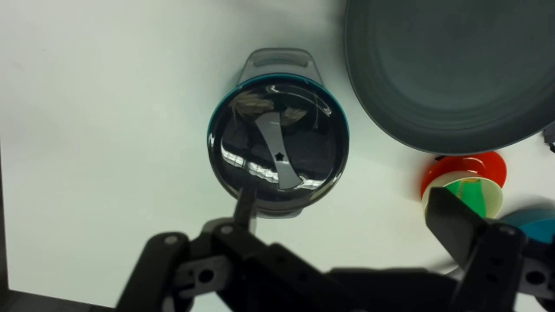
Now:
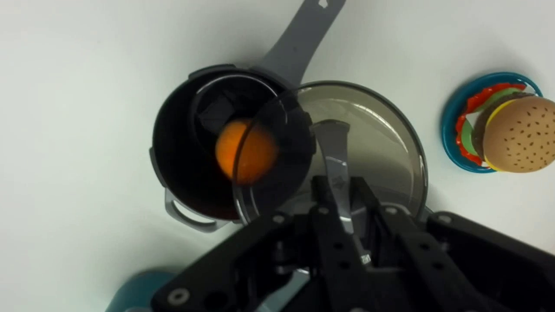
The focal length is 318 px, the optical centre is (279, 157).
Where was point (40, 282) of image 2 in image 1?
[142, 107]
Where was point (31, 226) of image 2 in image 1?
[116, 31]
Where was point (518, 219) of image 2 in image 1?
out of view
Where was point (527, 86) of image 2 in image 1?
out of view
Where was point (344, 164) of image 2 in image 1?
moved
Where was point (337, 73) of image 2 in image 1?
out of view
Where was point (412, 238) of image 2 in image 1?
on the gripper
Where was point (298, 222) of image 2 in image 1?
on the gripper
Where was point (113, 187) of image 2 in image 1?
out of view
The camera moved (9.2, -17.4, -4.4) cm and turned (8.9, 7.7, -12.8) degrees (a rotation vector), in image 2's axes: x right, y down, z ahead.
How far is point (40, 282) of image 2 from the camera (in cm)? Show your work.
Match in image 1: (142, 107)
Lens distortion: small
With the camera's turn undone = (142, 107) rotated by (-8.9, -7.7, 12.8) degrees = (102, 120)
Disparity in y = 120 - 282 = -162 px
Pixels from centre = 120 - 157 = -37 px
Depth = (focal length × move down - pixels from centre × move ahead) / disparity = (318 × (-17.4) - (-37) × (-4.4)) / (-162) = (-5533.2 - 162.8) / (-162) = -5696 / (-162) = 35.2 cm
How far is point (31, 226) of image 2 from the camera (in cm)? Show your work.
Match in image 1: (116, 31)
Lens distortion: small
With the camera's turn undone = (116, 31) rotated by (-8.9, -7.7, 12.8) degrees = (98, 40)
Disparity in y = 40 - 226 = -186 px
Pixels from centre = 40 - 157 = -117 px
Depth = (focal length × move down - pixels from centre × move ahead) / disparity = (318 × (-17.4) - (-117) × (-4.4)) / (-186) = (-5533.2 - 514.8) / (-186) = -6048 / (-186) = 32.5 cm
